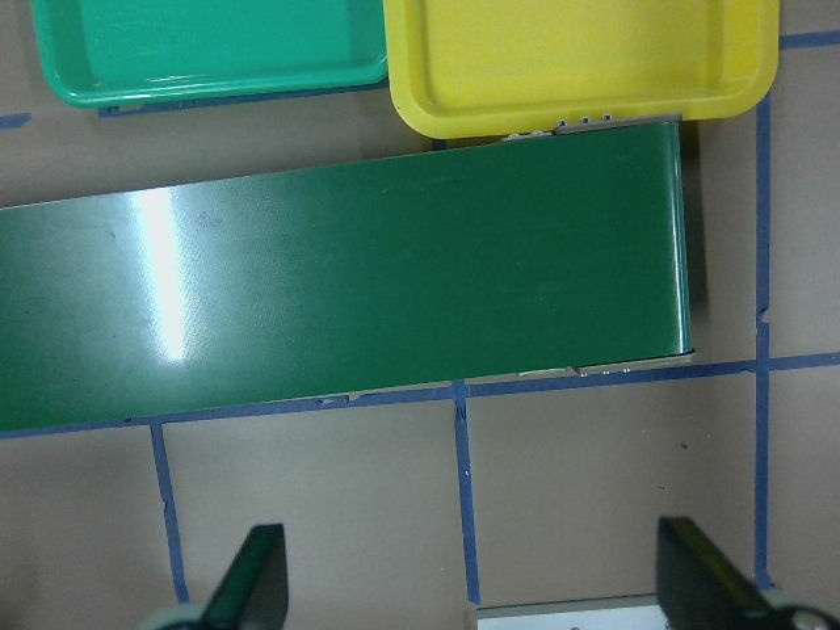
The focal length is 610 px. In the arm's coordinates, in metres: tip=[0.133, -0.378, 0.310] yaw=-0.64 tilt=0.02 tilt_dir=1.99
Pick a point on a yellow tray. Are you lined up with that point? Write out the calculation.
Yellow tray: at (479, 66)
Where the gripper would land: (447, 363)
Error right in the picture ≈ 0.030 m
Error up in the picture ≈ 0.208 m
Picture right, in the arm's axes = (cos(yaw), sin(yaw)) = (cos(-0.64), sin(-0.64)) = (0.802, -0.597)
Picture up, in the arm's axes = (-sin(yaw), cos(yaw)) = (0.597, 0.802)
Move = error right × picture right + error up × picture up = 0.030 × (0.802, -0.597) + 0.208 × (0.597, 0.802) = (0.148, 0.149) m
Target = tip + move = (0.133, -0.378) + (0.148, 0.149) = (0.281, -0.229) m
Distance to move = √(0.148² + 0.149²) = 0.210 m
Lined up (within 0.02 m)? 0.210 ≥ 0.02, so no
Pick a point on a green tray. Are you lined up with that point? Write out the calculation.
Green tray: at (109, 53)
Where the gripper would land: (447, 363)
Error right in the picture ≈ -0.240 m
Error up in the picture ≈ 0.225 m
Picture right, in the arm's axes = (cos(yaw), sin(yaw)) = (cos(-0.64), sin(-0.64)) = (0.802, -0.597)
Picture up, in the arm's axes = (-sin(yaw), cos(yaw)) = (0.597, 0.802)
Move = error right × picture right + error up × picture up = -0.240 × (0.802, -0.597) + 0.225 × (0.597, 0.802) = (-0.058, 0.324) m
Target = tip + move = (0.133, -0.378) + (-0.058, 0.324) = (0.075, -0.054) m
Distance to move = √((-0.058)² + 0.324²) = 0.329 m
Lined up (within 0.02 m)? 0.329 ≥ 0.02, so no
